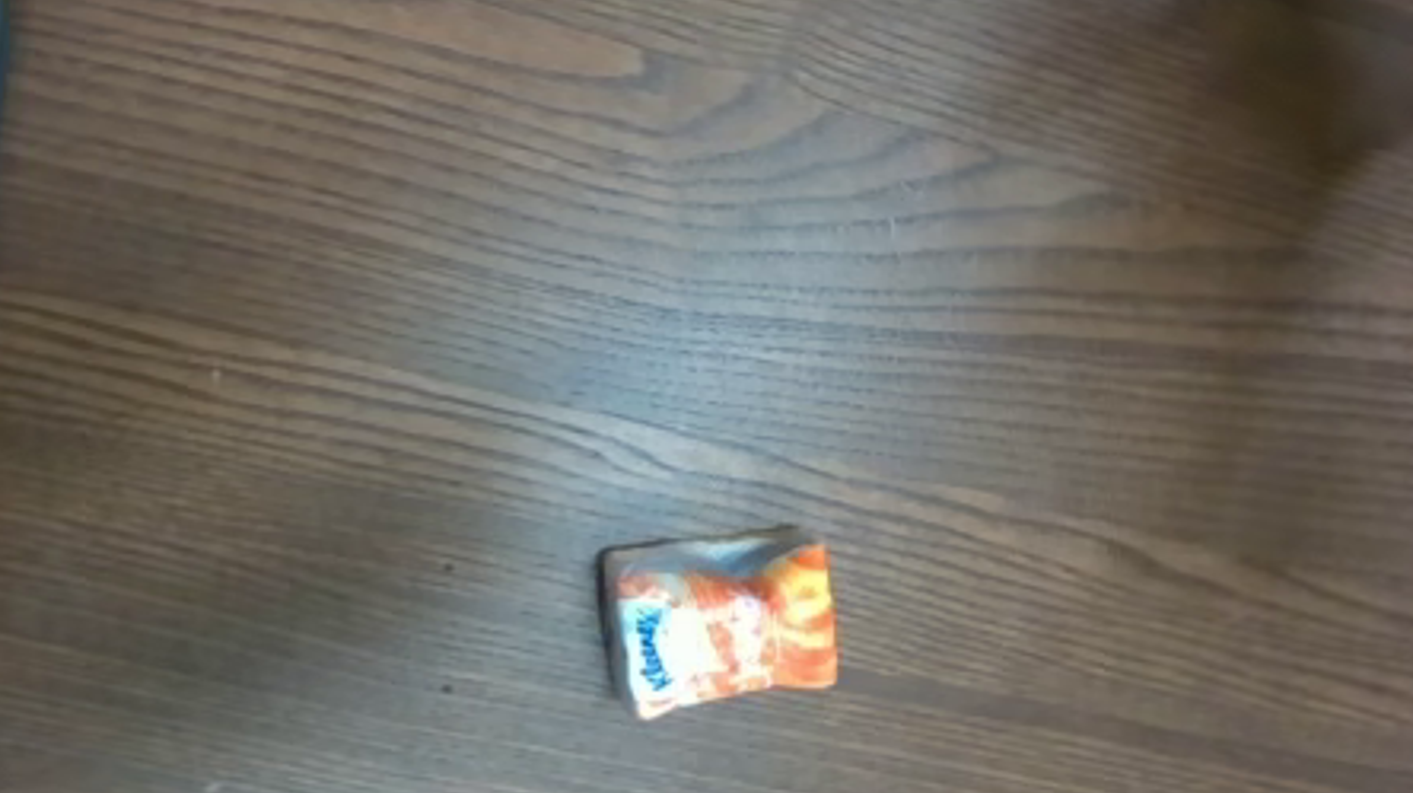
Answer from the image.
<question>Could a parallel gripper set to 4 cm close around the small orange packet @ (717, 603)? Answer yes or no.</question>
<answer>No.</answer>
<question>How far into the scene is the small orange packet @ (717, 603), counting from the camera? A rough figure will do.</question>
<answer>Approximately 34 cm.</answer>
